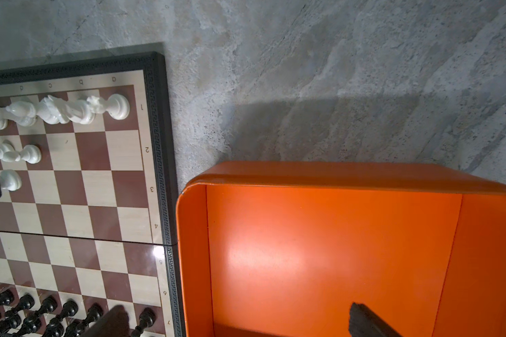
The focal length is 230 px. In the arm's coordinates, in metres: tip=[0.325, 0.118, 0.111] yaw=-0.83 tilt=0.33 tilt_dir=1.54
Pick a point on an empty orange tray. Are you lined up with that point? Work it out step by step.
Empty orange tray: at (325, 250)
Spot straight below the gripper: (263, 221)
Offset right in the image ~ 0.050 m
Offset up in the image ~ -0.018 m
Image right, in the arm's axes = (cos(yaw), sin(yaw)) = (cos(-0.83), sin(-0.83)) = (0.675, -0.738)
Image up, in the arm's axes = (-sin(yaw), cos(yaw)) = (0.738, 0.675)
Move = offset right * image right + offset up * image up = 0.050 * (0.675, -0.738) + (-0.018) * (0.738, 0.675) = (0.020, -0.049) m
Target = tip + move = (0.325, 0.118) + (0.020, -0.049) = (0.345, 0.069) m
Length of the move = sqrt(0.020**2 + (-0.049)**2) = 0.053 m
Lined up (within 0.02 m)? 0.053 >= 0.02, so no
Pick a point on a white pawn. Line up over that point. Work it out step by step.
White pawn: at (8, 179)
Spot straight below the gripper: (263, 221)
Offset right in the image ~ -0.238 m
Offset up in the image ~ 0.026 m
Image right, in the arm's axes = (cos(yaw), sin(yaw)) = (cos(-0.83), sin(-0.83)) = (0.675, -0.738)
Image up, in the arm's axes = (-sin(yaw), cos(yaw)) = (0.738, 0.675)
Move = offset right * image right + offset up * image up = -0.238 * (0.675, -0.738) + 0.026 * (0.738, 0.675) = (-0.141, 0.193) m
Target = tip + move = (0.325, 0.118) + (-0.141, 0.193) = (0.184, 0.311) m
Length of the move = sqrt((-0.141)**2 + 0.193**2) = 0.239 m
Lined up to begin with (within 0.02 m)? 0.239 >= 0.02, so no
